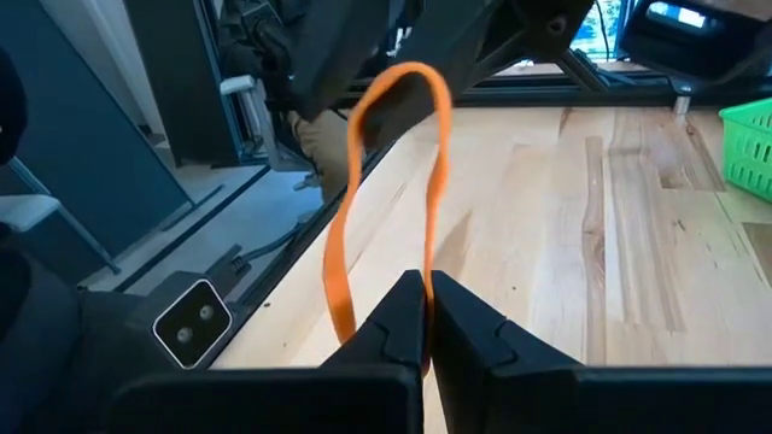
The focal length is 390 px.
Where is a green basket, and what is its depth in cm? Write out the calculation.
Position in the image: (749, 116)
Endpoints: (745, 104), (745, 189)
Size in pixels = 189 - 104 = 85 px
Physical size: about 6.7 cm
Depth = focal length * physical size / size in pixels = 390 * 6.7 / 85 = 30.7 cm
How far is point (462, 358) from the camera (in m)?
0.070
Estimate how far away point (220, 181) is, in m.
2.458
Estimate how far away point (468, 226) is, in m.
0.328
